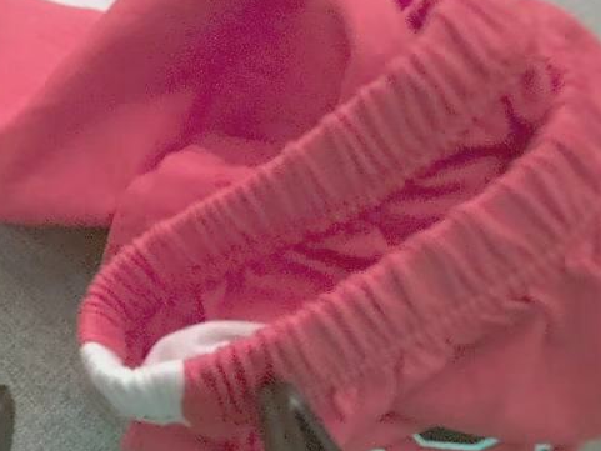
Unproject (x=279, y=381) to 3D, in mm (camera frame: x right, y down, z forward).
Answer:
(-3, 25, 100)

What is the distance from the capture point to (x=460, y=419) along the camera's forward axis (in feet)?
0.366

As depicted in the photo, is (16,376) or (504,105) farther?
(16,376)

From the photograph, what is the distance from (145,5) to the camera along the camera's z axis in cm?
12.3

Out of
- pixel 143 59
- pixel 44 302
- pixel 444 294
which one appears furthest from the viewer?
pixel 44 302

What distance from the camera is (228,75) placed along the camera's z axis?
0.132 m

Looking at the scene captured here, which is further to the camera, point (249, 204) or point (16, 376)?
point (16, 376)

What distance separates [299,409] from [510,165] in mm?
50

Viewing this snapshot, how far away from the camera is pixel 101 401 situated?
13.7cm

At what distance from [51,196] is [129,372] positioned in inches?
1.84

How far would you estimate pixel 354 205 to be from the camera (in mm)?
110

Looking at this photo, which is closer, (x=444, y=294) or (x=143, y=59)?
(x=444, y=294)

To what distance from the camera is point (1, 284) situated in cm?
14.9

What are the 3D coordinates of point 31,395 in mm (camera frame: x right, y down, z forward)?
(-62, 39, 133)

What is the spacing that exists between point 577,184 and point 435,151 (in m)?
0.021

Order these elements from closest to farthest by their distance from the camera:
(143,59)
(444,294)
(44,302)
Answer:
1. (444,294)
2. (143,59)
3. (44,302)

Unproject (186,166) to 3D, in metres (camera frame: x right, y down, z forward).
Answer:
(-0.022, -0.012, 0.122)

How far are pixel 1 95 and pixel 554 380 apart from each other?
0.122 meters

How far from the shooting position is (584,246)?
11.1cm

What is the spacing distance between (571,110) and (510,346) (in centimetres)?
3.7

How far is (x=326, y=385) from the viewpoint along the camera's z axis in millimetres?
102

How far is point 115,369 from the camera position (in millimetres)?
101

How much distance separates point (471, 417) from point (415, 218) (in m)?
0.035
